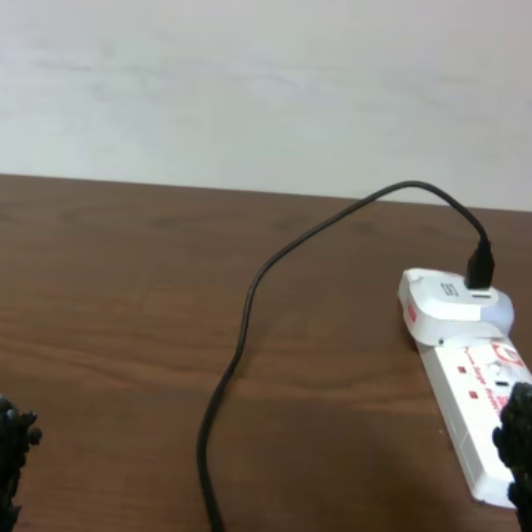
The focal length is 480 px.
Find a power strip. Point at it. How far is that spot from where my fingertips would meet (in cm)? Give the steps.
Where the fingertips would meet: at (247, 440), depth ~ 9.5 cm
Power strip: at (457, 318), depth ~ 32.0 cm
Forward = object depth - fingertip depth = 32.0 - 9.5 = 22.5 cm
Right of the fingertips ~ 14.0 cm
Down from the fingertips ~ 0.2 cm
Straight-line distance = sqrt(forward**2 + right**2 + down**2) = sqrt(22.5**2 + 14.0**2 + 0.2**2) = 26.5 cm
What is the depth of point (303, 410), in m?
0.312
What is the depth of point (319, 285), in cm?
43.7
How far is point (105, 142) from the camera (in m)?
0.594
